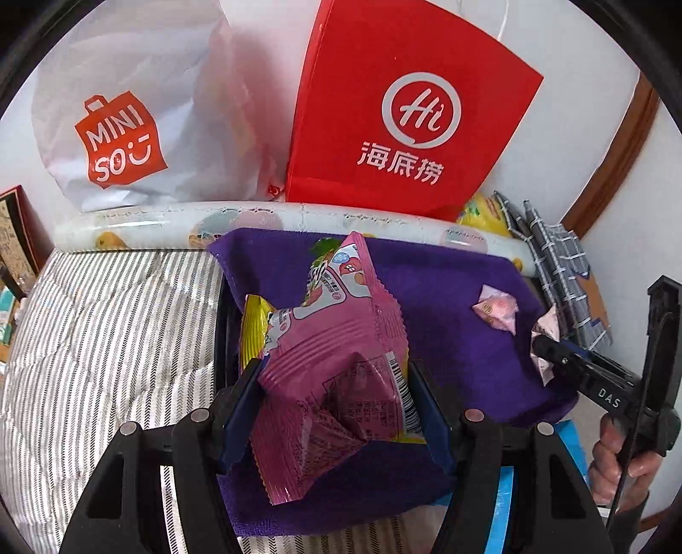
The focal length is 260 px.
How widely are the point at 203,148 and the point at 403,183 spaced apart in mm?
206

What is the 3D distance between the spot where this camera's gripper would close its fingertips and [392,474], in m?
0.084

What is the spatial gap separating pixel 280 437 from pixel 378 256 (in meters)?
0.184

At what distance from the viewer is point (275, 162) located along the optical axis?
0.303 metres

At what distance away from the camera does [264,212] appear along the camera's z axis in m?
0.208

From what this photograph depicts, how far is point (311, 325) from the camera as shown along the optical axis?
0.090 metres

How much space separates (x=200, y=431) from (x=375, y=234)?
0.213 metres

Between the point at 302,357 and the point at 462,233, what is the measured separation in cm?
26.3

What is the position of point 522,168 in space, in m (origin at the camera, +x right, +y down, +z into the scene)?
(0.354, -0.242, 0.361)

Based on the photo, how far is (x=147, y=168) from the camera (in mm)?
162

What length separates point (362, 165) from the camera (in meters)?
0.245

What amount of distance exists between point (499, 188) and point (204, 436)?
54.7 centimetres

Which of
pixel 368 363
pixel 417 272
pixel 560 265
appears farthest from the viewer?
pixel 560 265

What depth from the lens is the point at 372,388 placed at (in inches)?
3.30

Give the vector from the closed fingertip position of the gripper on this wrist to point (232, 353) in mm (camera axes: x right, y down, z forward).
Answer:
(-63, 1, 18)

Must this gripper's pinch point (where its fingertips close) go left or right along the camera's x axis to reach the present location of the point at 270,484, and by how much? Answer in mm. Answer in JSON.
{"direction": "left", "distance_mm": 28}

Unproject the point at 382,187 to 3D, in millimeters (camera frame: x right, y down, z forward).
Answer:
(51, -118, 266)

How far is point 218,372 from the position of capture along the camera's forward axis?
12.9cm

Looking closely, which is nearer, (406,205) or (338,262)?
(338,262)

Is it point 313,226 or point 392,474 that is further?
point 313,226

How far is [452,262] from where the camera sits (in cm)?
26.3

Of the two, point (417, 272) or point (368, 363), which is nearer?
point (368, 363)

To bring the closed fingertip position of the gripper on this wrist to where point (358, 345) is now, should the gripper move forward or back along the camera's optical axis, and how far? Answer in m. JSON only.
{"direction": "back", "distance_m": 0.044}

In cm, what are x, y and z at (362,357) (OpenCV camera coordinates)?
(0.9, 2.0, 8.5)

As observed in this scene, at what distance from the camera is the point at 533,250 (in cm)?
32.7

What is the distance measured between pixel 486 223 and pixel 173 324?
40.5 centimetres

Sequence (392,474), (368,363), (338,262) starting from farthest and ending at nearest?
(392,474)
(338,262)
(368,363)
